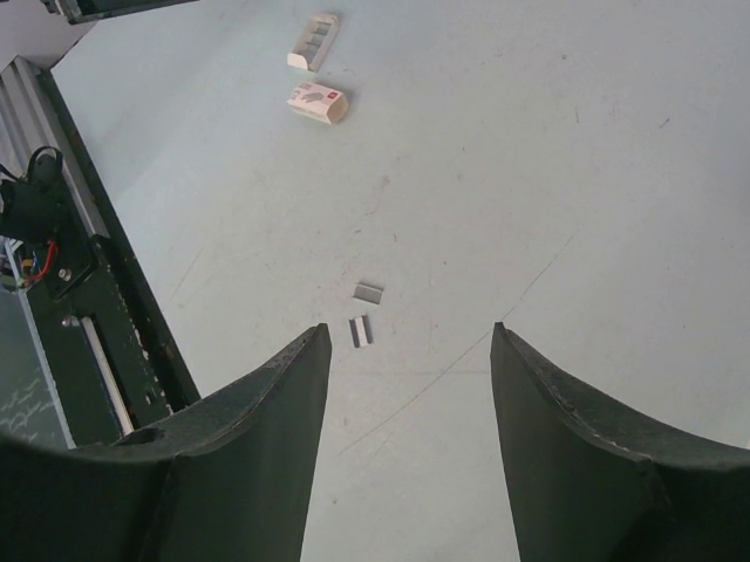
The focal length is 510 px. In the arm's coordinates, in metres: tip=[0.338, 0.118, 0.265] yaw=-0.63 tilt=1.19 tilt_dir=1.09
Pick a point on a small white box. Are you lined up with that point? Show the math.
Small white box: pixel (318, 102)
Where the gripper would land if lowered vertically: (523, 388)
Offset right in the picture ~ -0.177 m
Offset up in the picture ~ 0.271 m
Picture right, in the arm's axes = (cos(yaw), sin(yaw)) = (cos(-0.63), sin(-0.63)) = (0.808, -0.589)
Picture up, in the arm's axes = (-sin(yaw), cos(yaw)) = (0.589, 0.808)
Move = offset right * picture right + offset up * picture up = -0.177 * (0.808, -0.589) + 0.271 * (0.589, 0.808) = (0.017, 0.323) m
Target = tip + move = (0.338, 0.118) + (0.017, 0.323) = (0.355, 0.441) m
Length of the move = sqrt(0.017**2 + 0.323**2) = 0.323 m
Lined up (within 0.02 m)? 0.323 >= 0.02, so no
